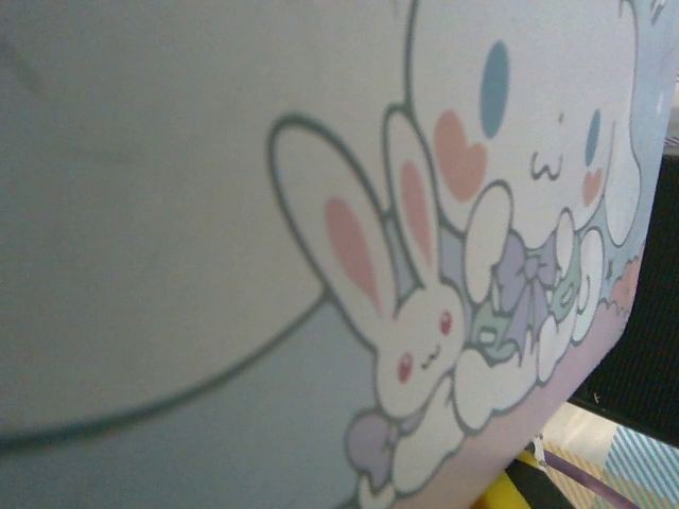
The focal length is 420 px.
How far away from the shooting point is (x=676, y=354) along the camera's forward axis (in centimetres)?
41.7

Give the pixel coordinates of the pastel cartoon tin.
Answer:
(212, 211)

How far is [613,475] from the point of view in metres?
0.567

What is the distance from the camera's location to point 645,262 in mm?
447

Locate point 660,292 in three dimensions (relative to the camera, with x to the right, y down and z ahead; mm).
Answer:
(345, 38, 435)

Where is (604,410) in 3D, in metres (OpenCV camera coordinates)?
(0.294, 0.168, 0.447)

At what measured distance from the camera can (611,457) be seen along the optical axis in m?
0.574

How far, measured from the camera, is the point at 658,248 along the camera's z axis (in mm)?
443

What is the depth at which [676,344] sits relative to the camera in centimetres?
41.8

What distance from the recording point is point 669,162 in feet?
1.478

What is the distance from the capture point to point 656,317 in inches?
17.05
